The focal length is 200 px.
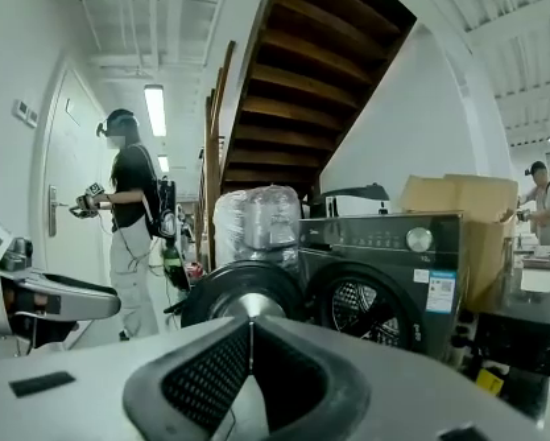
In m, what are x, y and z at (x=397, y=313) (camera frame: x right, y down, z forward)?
(0.361, 0.270, 0.513)

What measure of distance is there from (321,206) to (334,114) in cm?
101.3

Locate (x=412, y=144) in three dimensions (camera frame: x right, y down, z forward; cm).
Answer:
(116.5, -62.6, 146.3)

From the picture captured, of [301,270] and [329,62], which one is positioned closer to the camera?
[301,270]

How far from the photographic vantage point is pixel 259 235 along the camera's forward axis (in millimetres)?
1267

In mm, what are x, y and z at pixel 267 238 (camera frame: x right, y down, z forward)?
(-50, 115, 1274)

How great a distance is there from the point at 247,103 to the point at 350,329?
1694 millimetres

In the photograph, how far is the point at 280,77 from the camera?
4.477ft

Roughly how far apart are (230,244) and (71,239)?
1270mm

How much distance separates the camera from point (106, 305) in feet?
0.476

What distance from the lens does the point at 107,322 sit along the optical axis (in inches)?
50.60

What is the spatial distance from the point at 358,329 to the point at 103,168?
2.634 meters

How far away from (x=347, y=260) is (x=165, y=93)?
104.71 inches

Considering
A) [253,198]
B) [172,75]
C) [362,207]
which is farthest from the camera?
[172,75]

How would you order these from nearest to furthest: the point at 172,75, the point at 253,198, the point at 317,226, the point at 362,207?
the point at 317,226 → the point at 253,198 → the point at 362,207 → the point at 172,75

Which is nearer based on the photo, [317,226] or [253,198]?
[317,226]

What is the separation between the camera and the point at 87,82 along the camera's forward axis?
1077mm

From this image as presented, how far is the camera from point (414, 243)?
0.465m

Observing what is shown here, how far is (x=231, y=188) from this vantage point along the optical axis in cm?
216.0

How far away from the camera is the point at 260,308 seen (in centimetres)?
66.1

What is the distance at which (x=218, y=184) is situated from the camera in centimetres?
200.8

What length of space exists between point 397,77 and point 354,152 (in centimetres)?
84.0

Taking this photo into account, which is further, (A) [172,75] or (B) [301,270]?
(A) [172,75]
